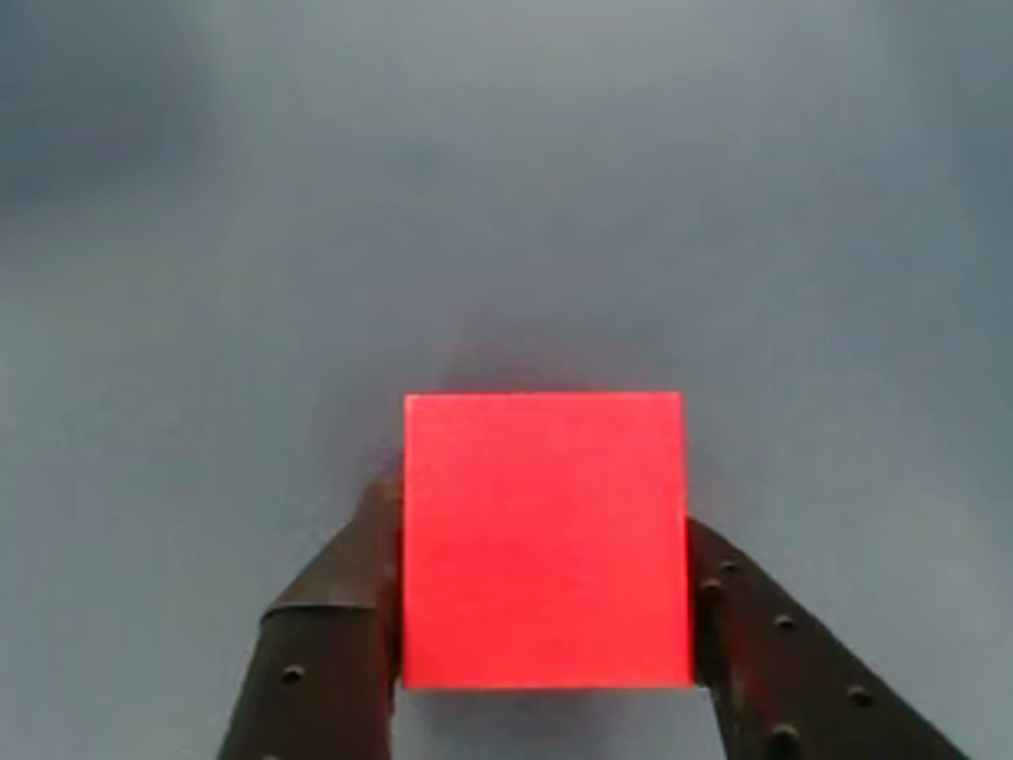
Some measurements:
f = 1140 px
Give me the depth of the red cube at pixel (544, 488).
Close to 13.3 cm.
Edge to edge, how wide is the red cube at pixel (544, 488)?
Somewhere near 3.3 cm.
